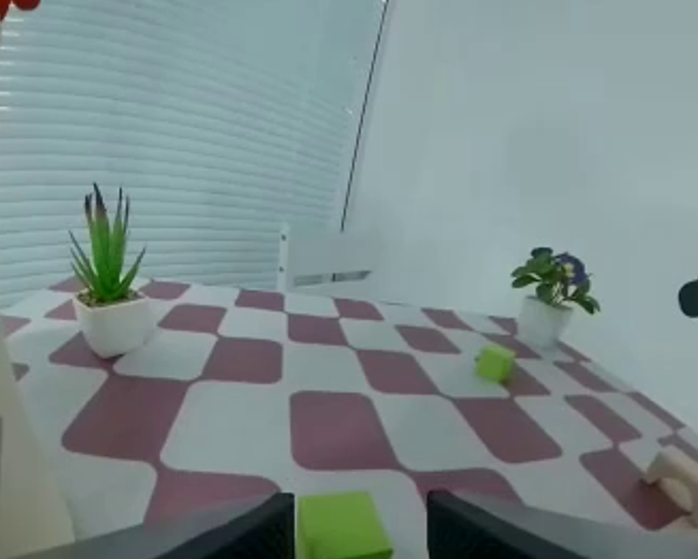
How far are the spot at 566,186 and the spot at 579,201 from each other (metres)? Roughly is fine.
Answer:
0.05
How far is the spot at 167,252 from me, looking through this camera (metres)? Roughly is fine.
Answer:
0.56
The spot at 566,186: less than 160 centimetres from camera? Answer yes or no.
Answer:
yes
